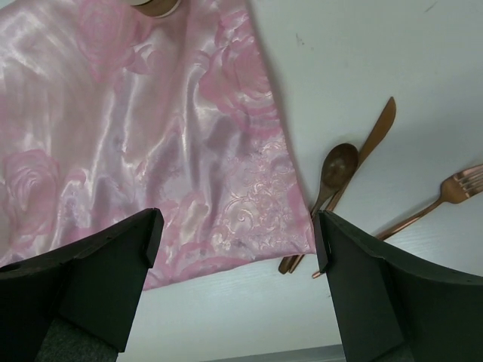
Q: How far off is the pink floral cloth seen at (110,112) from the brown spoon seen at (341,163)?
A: Approximately 26.6 cm.
